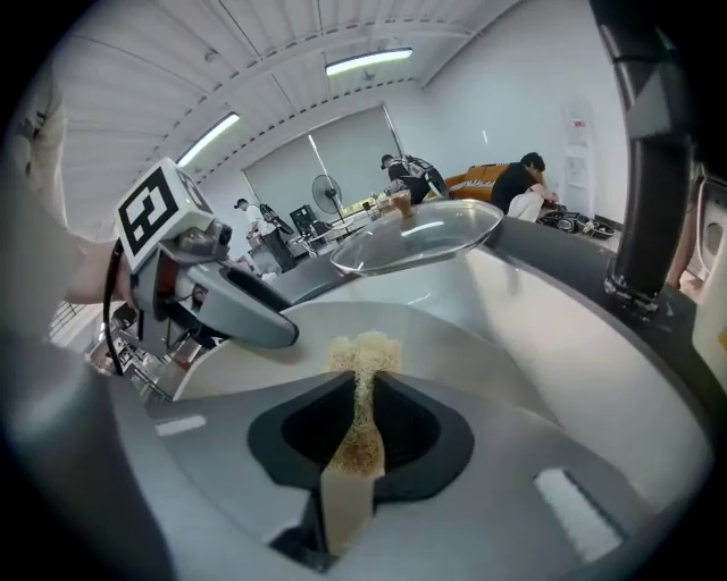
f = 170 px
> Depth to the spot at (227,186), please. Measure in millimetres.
2769
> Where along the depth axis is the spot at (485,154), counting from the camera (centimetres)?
203.7
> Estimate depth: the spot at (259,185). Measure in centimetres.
295.4
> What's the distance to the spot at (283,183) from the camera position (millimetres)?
2999
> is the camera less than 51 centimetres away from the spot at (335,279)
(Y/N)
Y
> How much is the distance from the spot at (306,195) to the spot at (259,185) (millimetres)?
1074
